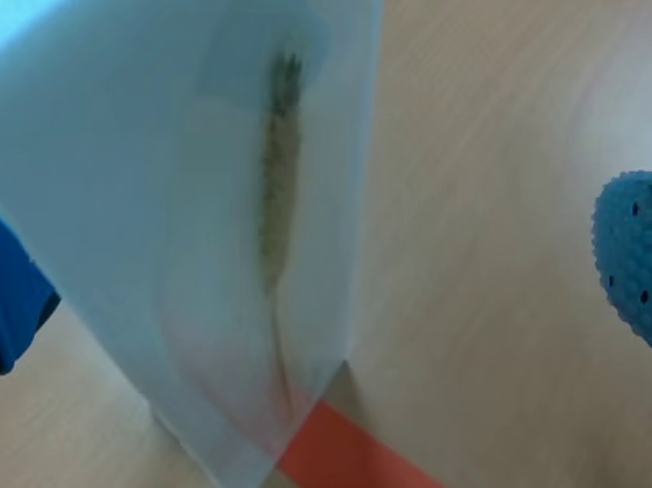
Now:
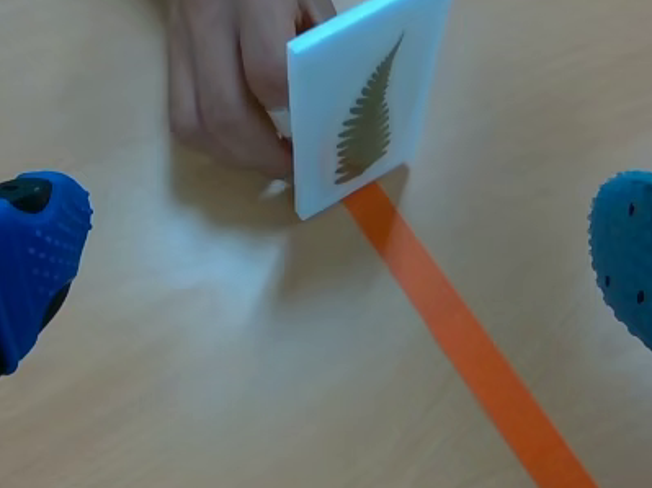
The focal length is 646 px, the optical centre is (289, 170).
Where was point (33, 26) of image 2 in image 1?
out of view
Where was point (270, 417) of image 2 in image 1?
out of view
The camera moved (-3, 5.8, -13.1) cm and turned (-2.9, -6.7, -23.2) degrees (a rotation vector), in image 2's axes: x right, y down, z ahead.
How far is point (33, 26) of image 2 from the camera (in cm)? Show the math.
Same point in image 1: out of view, so can't triangulate
Depth ≈ 31.3 cm
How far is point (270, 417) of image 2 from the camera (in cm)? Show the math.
Same point in image 1: out of view, so can't triangulate
Depth ≈ 23.5 cm
